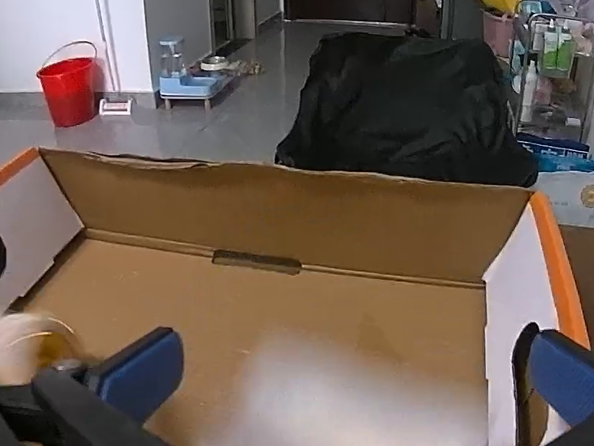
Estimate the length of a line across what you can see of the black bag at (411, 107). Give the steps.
Real size ≈ 51.3 cm
Endpoints: (300, 99), (508, 114)
Apparent size = √((508 − 300)² + (114 − 99)²) = 209 px
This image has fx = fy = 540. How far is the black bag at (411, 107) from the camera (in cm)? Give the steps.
Depth = focal length × real size / apparent size = 540 × 51.3 / 209 = 132.5 cm
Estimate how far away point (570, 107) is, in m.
1.75
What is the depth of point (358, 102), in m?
1.33
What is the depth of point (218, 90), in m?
2.72
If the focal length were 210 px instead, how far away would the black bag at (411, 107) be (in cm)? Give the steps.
Depth = focal length × real size / apparent size = 210 × 51.3 / 209 = 51.5 cm
